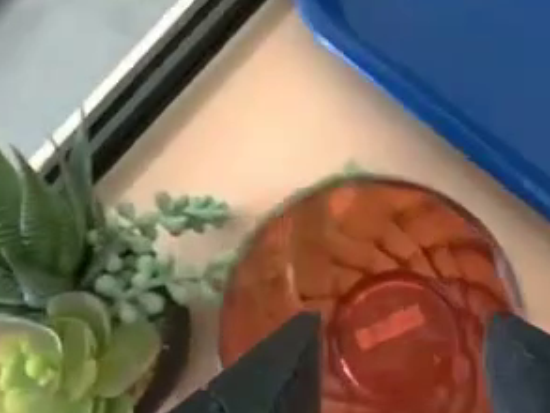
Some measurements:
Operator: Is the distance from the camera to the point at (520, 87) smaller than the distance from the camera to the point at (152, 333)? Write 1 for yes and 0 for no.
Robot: 0
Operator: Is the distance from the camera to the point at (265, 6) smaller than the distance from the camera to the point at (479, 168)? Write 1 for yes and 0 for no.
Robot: 0
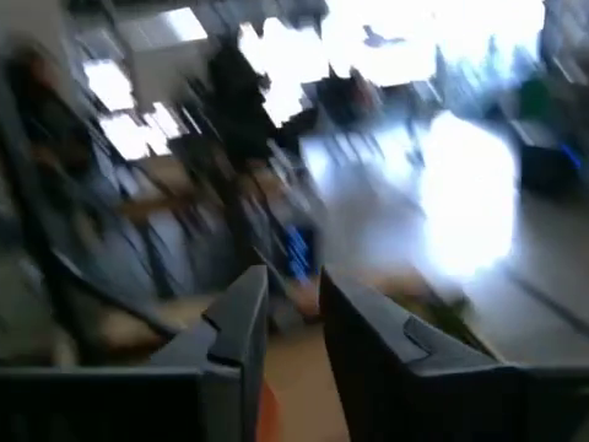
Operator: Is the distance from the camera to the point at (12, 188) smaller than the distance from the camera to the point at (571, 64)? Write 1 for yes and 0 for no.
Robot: 1
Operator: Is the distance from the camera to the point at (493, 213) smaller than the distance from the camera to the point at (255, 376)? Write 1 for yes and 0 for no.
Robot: 0
